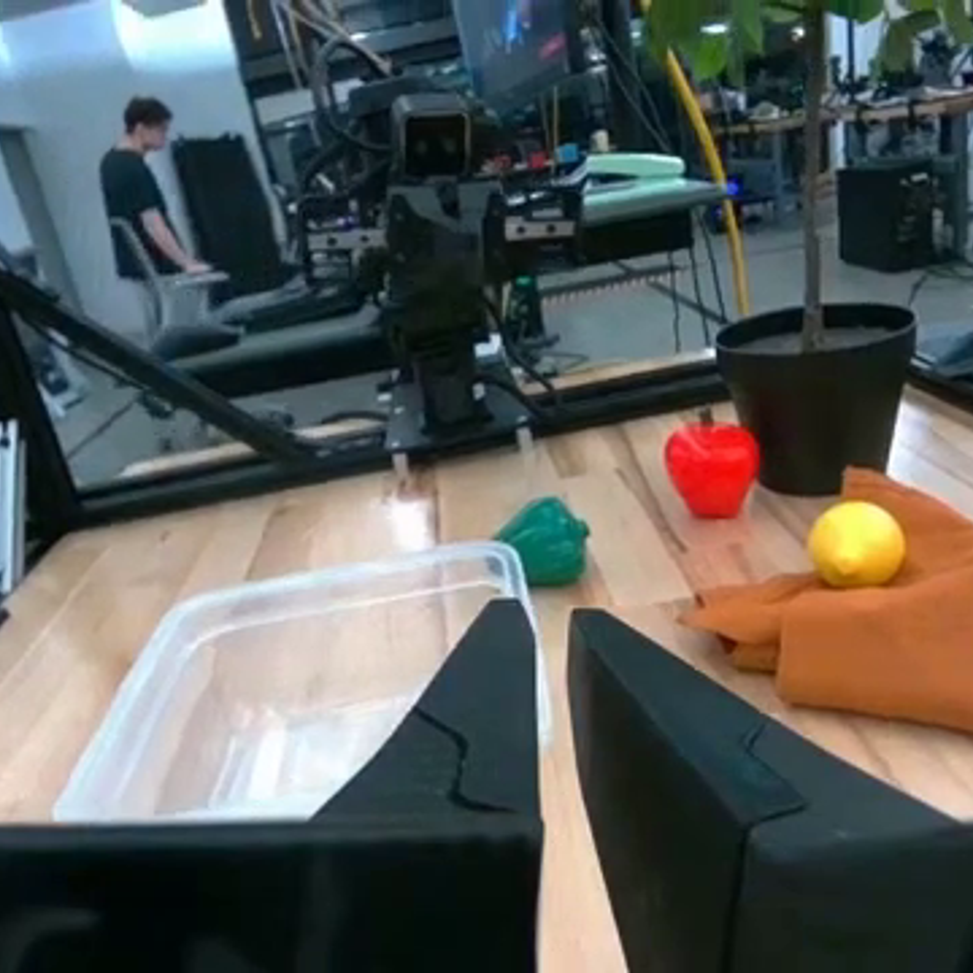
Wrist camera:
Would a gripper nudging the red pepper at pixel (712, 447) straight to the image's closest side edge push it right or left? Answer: Right
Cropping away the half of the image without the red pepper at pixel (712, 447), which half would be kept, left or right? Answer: Right
